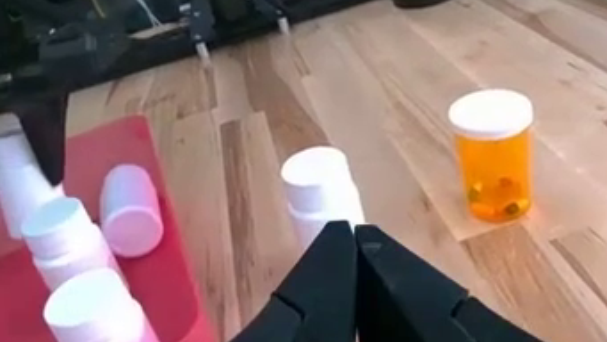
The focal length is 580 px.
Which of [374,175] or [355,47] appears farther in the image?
[355,47]

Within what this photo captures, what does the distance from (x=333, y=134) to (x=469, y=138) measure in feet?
0.574

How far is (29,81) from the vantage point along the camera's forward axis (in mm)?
321

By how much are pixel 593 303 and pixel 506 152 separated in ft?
0.284

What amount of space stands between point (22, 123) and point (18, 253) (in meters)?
0.140

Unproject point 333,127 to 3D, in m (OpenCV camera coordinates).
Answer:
(0.026, -0.037, 0.484)

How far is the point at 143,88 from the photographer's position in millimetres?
679

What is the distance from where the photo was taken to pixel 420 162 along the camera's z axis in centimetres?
40.8

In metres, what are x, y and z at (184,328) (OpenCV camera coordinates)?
(-0.067, 0.088, 0.328)

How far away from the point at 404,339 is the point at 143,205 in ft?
1.094

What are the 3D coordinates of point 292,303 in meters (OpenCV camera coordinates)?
(-0.001, 0.017, 0.073)

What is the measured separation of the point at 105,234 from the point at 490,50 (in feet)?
1.224

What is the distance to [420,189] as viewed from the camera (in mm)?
383

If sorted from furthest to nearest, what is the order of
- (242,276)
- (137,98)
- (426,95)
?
1. (137,98)
2. (426,95)
3. (242,276)

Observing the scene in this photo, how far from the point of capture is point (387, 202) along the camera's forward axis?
38.1 centimetres

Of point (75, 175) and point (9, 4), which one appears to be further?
point (75, 175)

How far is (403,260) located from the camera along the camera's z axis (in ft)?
0.288

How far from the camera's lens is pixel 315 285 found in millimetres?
79

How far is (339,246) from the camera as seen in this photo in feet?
0.308

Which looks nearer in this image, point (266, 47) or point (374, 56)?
point (374, 56)

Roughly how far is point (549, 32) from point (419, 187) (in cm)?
25.4

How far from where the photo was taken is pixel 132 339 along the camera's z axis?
26.4 cm

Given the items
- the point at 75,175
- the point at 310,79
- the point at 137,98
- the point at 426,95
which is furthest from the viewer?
the point at 137,98
